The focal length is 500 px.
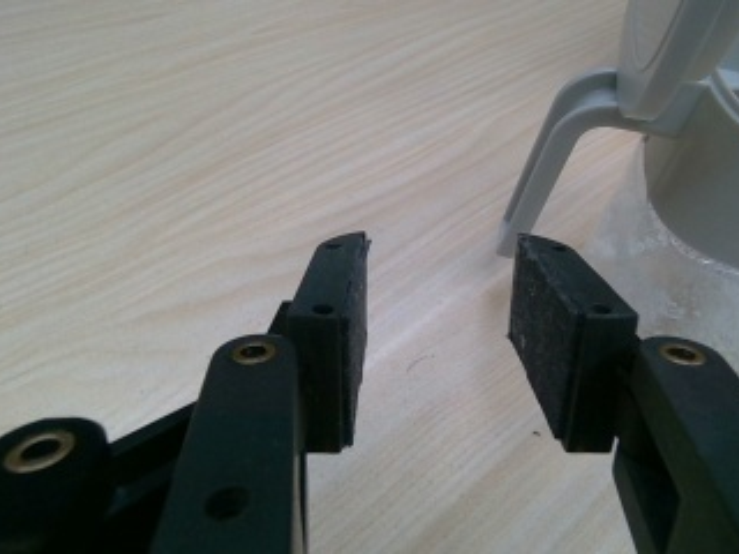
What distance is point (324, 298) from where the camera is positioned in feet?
0.281

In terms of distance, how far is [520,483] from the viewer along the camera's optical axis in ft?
0.518

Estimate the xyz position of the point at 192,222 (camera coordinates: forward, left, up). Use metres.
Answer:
(0.228, 0.077, 0.024)

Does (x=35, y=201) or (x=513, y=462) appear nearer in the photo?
(x=513, y=462)

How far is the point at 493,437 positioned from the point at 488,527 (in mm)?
28

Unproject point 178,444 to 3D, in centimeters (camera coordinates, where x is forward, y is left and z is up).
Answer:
(7.3, 2.7, -2.4)

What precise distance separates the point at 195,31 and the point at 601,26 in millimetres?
287

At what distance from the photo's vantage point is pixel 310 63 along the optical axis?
31.3 centimetres

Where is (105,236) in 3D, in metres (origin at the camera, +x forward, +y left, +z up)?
(0.222, 0.112, 0.017)

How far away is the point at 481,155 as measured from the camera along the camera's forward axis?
260 millimetres

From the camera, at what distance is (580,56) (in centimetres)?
32.8

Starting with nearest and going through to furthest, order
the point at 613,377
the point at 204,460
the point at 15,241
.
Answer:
the point at 204,460 → the point at 613,377 → the point at 15,241

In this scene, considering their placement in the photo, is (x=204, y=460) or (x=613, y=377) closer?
(x=204, y=460)

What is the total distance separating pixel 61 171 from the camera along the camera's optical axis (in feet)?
0.812

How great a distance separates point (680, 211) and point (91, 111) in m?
0.284

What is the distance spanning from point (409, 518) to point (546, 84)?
26.6cm

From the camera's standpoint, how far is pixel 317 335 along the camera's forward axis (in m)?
0.081

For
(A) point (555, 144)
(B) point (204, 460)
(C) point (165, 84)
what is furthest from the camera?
(C) point (165, 84)

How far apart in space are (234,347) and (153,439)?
0.016 m

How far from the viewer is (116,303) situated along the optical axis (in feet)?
0.660

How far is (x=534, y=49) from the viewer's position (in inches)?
13.07

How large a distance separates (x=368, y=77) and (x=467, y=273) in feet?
0.517
